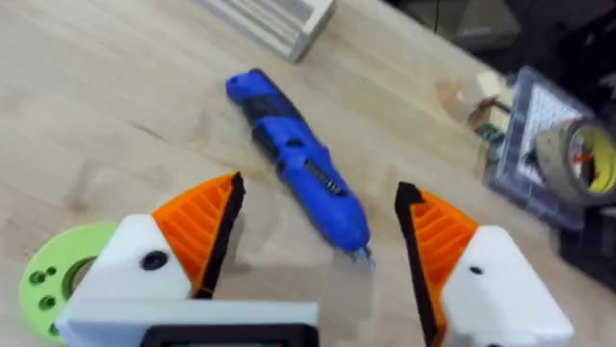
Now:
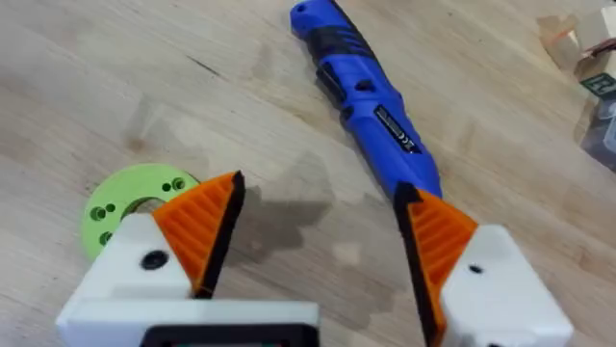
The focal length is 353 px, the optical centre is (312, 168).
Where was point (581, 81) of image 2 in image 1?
[474, 130]
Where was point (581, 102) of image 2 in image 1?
[476, 147]
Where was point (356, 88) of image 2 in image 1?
[287, 144]
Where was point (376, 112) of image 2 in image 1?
[306, 164]
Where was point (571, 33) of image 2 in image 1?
[459, 93]
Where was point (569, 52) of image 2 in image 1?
[461, 108]
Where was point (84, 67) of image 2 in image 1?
[26, 137]
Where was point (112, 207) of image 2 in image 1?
[53, 270]
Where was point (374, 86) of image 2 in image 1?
[303, 142]
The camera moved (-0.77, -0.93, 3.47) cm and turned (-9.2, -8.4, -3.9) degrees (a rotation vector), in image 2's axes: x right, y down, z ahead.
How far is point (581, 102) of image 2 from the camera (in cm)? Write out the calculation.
Match in image 1: (476, 147)
Lens distortion: small
With the camera's turn undone = (476, 147) rotated by (9.2, 8.4, 3.9) degrees = (552, 99)
Disparity in x = 552 − 581 = -29 px
Pixels from centre = 552 − 312 = 240 px
Depth = (focal length × move right − pixels from centre × move ahead) ÷ disparity = (353 × (-0.77) − 240 × 3.47) ÷ (-29) = (-271.81 − 832.8) ÷ (-29) = -1104.61 ÷ (-29) = 38.1 cm
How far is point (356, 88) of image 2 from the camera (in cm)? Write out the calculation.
Match in image 1: (287, 144)
Lens distortion: small
With the camera's turn undone = (287, 144) rotated by (9.2, 8.4, 3.9) degrees = (343, 86)
Disparity in x = 343 − 356 = -13 px
Pixels from centre = 343 − 312 = 31 px
Depth = (focal length × move right − pixels from centre × move ahead) ÷ disparity = (353 × (-0.77) − 31 × 3.47) ÷ (-13) = (-271.81 − 107.57) ÷ (-13) = -379.38 ÷ (-13) = 29.2 cm
